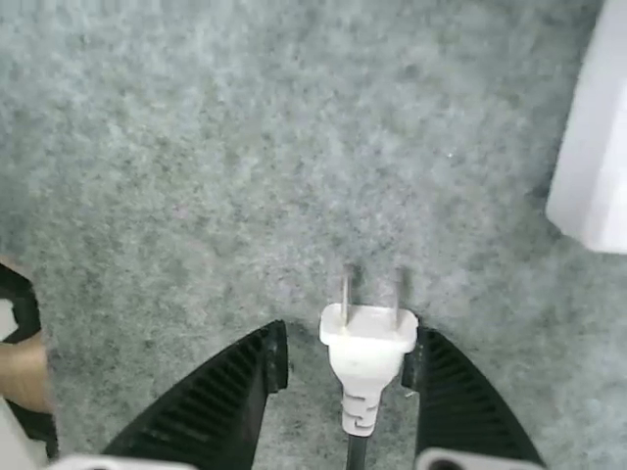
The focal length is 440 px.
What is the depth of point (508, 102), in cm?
9.1
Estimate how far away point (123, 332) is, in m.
0.130
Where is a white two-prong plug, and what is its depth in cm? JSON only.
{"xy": [368, 338], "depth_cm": 11.3}
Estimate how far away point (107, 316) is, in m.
0.129
